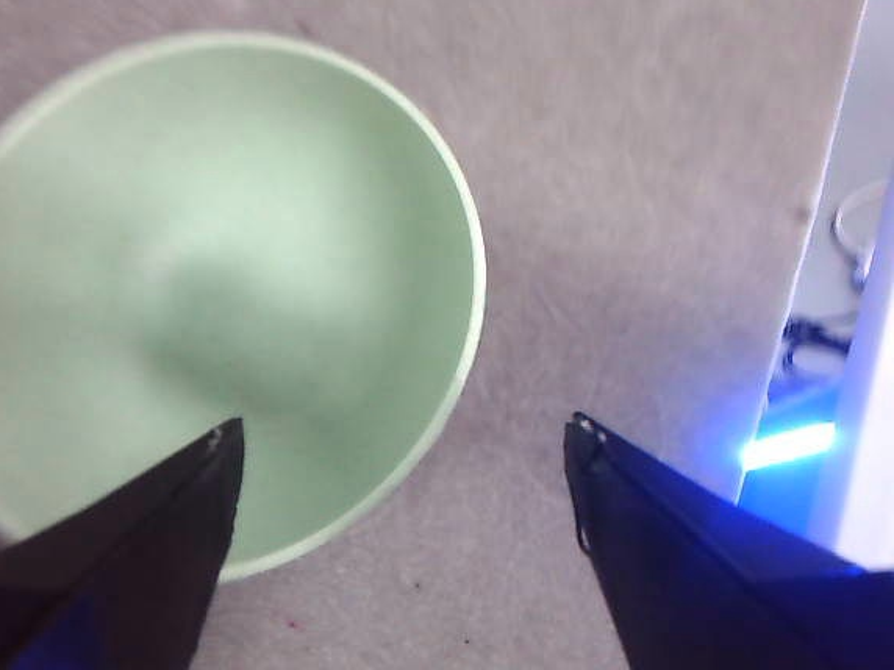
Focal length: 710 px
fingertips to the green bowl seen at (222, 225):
18 centimeters
